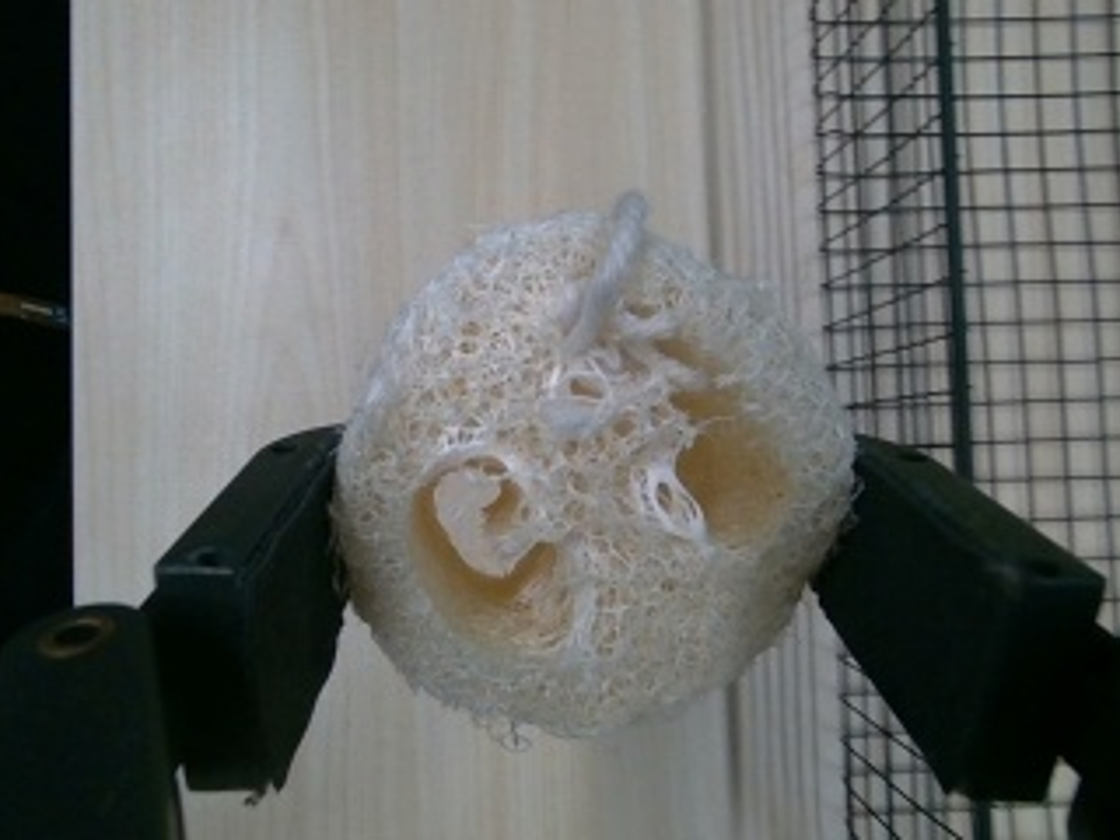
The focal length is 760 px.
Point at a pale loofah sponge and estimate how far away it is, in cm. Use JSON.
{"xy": [596, 460], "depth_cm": 7.1}
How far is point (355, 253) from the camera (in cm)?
24.8
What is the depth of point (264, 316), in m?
0.246
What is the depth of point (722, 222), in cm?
25.2
